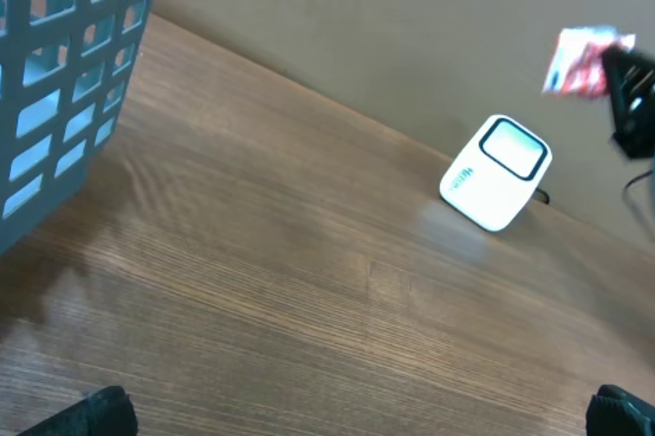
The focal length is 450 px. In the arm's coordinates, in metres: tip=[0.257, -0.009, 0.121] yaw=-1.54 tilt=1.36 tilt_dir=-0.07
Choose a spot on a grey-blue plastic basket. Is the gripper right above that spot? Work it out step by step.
Grey-blue plastic basket: at (27, 60)
Going straight down, the gripper lands: below the image
Offset right in the image ≈ -0.124 m
Offset up in the image ≈ 0.111 m
Image right, in the arm's axes = (cos(yaw), sin(yaw)) = (cos(-1.54), sin(-1.54)) = (0.031, -1.000)
Image up, in the arm's axes = (-sin(yaw), cos(yaw)) = (1.000, 0.031)
Move = offset right × image right + offset up × image up = -0.124 × (0.031, -1.000) + 0.111 × (1.000, 0.031) = (0.107, 0.127) m
Goal = tip + move = (0.257, -0.009) + (0.107, 0.127) = (0.364, 0.118) m
Length of the move = √(0.107² + 0.127²) = 0.166 m
Lined up (within 0.02 m)? 0.166 ≥ 0.02, so no
